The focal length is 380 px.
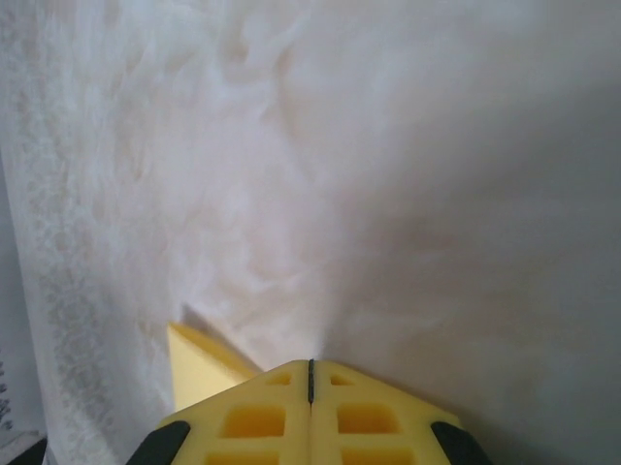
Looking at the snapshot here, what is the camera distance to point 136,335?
7.82 inches

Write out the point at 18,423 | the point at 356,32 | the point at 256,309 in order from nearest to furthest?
the point at 356,32 < the point at 256,309 < the point at 18,423

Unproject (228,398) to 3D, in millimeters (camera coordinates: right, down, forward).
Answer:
(-15, 30, 71)

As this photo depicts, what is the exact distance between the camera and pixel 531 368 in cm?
6.0

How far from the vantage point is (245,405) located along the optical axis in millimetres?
70

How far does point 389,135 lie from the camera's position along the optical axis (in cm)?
7.3

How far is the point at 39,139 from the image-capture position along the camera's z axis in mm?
309

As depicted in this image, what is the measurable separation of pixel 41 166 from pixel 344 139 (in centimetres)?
34.0

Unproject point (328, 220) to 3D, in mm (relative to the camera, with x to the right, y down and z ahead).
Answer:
(4, -4, 88)

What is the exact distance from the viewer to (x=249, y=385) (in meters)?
0.076

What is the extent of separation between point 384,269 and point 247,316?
0.181 feet

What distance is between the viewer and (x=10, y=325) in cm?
55.9

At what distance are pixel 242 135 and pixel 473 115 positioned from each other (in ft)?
0.215

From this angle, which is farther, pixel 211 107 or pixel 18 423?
pixel 18 423

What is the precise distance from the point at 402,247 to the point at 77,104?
0.739 ft

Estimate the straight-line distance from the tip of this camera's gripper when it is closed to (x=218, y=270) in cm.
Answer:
5.2

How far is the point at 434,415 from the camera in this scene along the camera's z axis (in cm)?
6.5

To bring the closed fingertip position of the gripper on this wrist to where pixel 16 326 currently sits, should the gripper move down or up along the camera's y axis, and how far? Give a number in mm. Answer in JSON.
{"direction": "down", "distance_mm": 99}

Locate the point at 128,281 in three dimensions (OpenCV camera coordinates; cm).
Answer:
(-9.4, 2.3, 19.6)

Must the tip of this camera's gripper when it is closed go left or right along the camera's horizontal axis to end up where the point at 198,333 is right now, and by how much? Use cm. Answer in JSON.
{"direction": "left", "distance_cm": 4.3}

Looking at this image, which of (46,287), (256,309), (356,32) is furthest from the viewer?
(46,287)

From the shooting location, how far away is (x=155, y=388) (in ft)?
0.619

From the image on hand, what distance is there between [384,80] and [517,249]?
0.127ft

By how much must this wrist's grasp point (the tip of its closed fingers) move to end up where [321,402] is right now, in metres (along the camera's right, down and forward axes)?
(0.001, -0.005, -0.024)

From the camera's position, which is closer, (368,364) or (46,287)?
(368,364)

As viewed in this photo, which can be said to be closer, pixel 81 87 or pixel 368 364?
pixel 368 364
